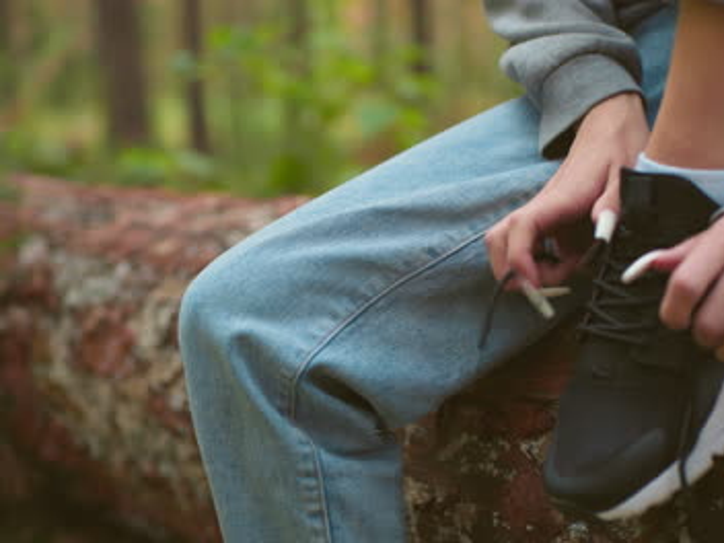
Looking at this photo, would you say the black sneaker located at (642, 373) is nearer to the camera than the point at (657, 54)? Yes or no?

yes

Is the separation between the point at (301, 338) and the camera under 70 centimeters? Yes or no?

no

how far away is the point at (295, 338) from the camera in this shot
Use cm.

About 98.2 centimeters.

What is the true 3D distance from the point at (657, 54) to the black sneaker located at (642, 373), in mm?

About 327 millimeters, straight-line.

